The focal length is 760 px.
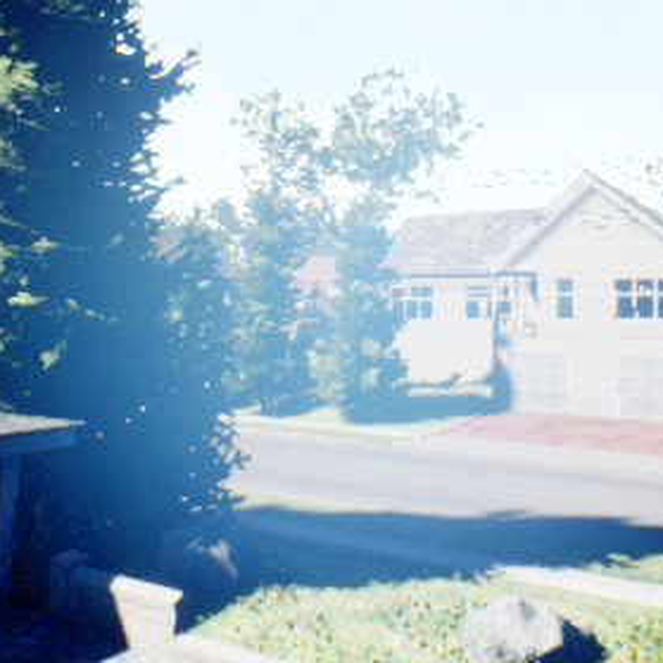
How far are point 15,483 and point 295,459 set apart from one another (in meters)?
14.4

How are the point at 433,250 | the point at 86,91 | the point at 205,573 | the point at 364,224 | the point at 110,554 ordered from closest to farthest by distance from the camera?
1. the point at 86,91
2. the point at 205,573
3. the point at 110,554
4. the point at 364,224
5. the point at 433,250

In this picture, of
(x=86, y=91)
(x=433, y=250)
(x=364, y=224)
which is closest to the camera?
(x=86, y=91)

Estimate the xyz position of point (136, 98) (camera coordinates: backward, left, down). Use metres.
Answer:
(-13.46, 3.45, -4.21)

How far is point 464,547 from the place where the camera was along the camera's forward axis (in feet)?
54.7

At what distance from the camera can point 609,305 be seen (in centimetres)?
3440

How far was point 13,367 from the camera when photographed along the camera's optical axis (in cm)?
1477

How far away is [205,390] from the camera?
15.8 metres

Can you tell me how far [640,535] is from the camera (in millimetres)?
17728

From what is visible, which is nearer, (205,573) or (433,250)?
(205,573)

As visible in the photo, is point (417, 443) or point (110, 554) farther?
point (417, 443)

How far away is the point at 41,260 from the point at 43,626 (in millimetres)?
5771

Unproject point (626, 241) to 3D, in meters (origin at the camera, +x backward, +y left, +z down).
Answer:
(-33.84, -13.68, -4.21)

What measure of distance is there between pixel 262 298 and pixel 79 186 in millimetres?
25936

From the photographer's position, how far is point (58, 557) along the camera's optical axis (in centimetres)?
1337

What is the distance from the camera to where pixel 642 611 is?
43.1 ft

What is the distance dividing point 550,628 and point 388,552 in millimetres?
5422

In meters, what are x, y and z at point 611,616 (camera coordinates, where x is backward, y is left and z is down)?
(-13.16, -4.66, 4.55)

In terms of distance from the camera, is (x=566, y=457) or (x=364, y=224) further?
(x=364, y=224)

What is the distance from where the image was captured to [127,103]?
44.4ft

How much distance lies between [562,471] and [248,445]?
465 inches

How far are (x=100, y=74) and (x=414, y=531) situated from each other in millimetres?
11718

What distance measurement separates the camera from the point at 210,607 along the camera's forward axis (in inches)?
543
